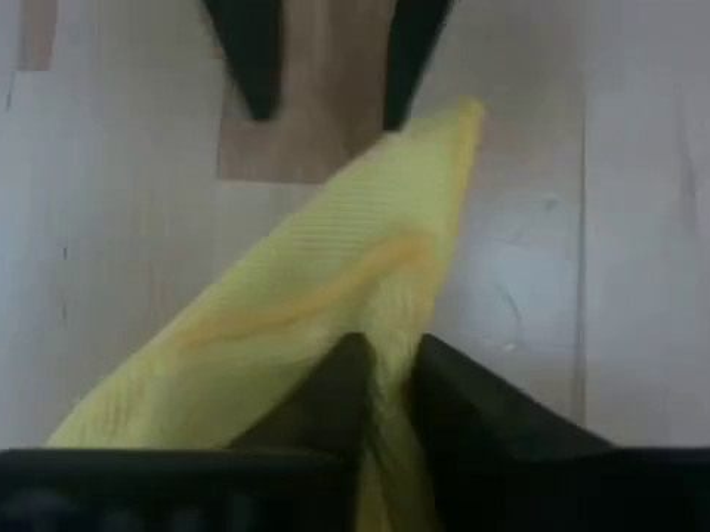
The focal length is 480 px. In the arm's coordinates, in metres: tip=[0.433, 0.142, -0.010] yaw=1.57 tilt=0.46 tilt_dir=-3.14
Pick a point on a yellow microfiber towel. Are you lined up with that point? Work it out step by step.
Yellow microfiber towel: pixel (342, 275)
Going straight down, the gripper lands at: (389, 349)
Offset right in the picture ~ -0.011 m
Offset up in the picture ~ 0.017 m
Picture right, in the arm's axes = (cos(yaw), sin(yaw)) = (cos(1.57), sin(1.57)) = (0.001, 1.000)
Picture up, in the arm's axes = (-sin(yaw), cos(yaw)) = (-1.000, 0.001)
Move = offset right * picture right + offset up * picture up = -0.011 * (0.001, 1.000) + 0.017 * (-1.000, 0.001) = (-0.017, -0.011) m
New position = tip + move = (0.433, 0.142) + (-0.017, -0.011) = (0.416, 0.131) m
Distance to move = sqrt((-0.017)**2 + (-0.011)**2) = 0.02025 m
Lined up (within 0.02 m)? 0.02025 >= 0.02, so no
